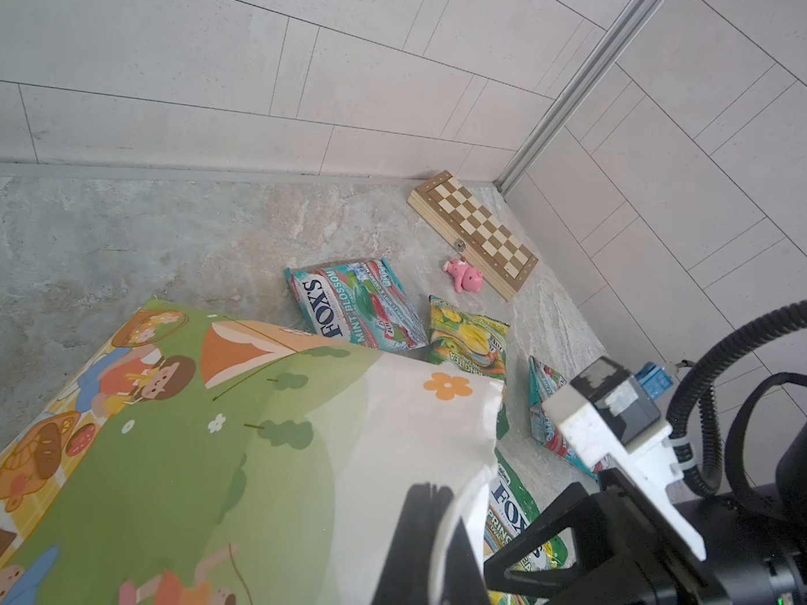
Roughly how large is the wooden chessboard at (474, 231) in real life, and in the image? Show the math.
Actual size ~ 24.3 cm
Opposite edges: (424, 182), (524, 281)
Apparent size = sqrt((524 - 424)**2 + (281 - 182)**2) = 141 px
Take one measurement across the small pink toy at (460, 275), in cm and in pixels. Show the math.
Actual size ~ 7.0 cm
Opposite edges: (445, 263), (480, 290)
Apparent size = sqrt((480 - 445)**2 + (290 - 263)**2) = 44 px
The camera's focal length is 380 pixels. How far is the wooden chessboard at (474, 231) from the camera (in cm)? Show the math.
Depth = focal length * actual size / apparent size = 380 * 24.3 / 141 = 65.5 cm
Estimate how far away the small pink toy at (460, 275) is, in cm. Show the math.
Depth = focal length * actual size / apparent size = 380 * 7.0 / 44 = 60.5 cm
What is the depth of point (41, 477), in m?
0.175
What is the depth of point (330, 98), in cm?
53.9
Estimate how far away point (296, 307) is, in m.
0.457
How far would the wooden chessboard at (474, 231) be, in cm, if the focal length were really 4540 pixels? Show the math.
Depth = focal length * actual size / apparent size = 4540 * 24.3 / 141 = 782.4 cm
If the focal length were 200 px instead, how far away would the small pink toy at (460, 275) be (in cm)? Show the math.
Depth = focal length * actual size / apparent size = 200 * 7.0 / 44 = 31.8 cm
